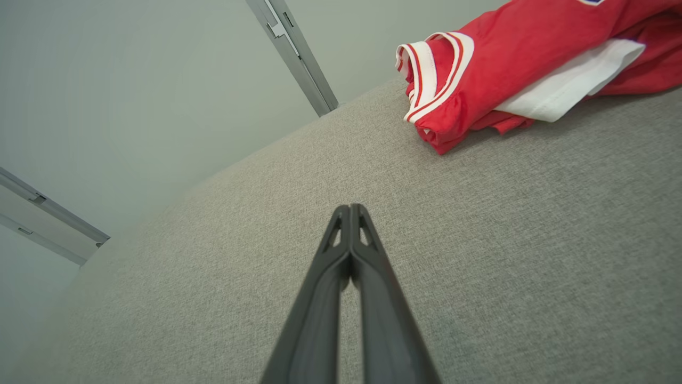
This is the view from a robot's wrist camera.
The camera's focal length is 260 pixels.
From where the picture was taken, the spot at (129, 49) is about 0.565 m away.
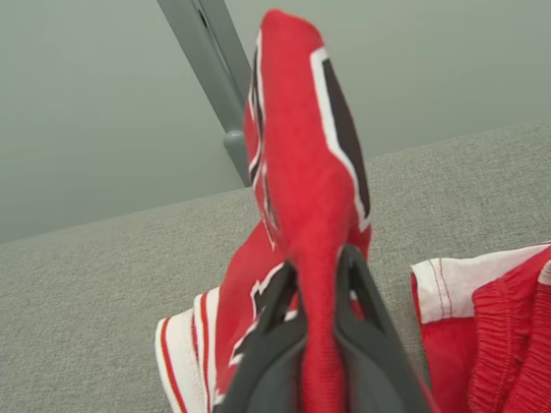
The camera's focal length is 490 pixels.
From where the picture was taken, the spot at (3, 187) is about 0.734 m away.
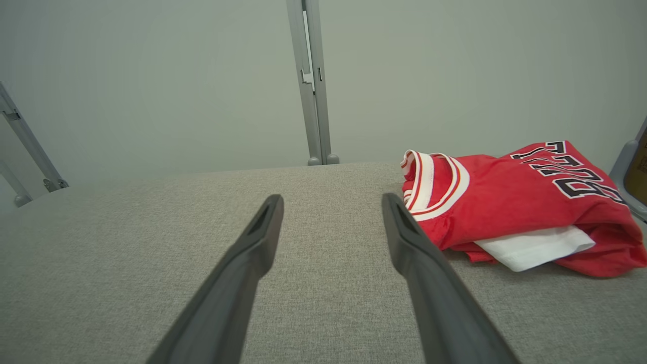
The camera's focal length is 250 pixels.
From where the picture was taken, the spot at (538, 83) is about 0.587 m away.
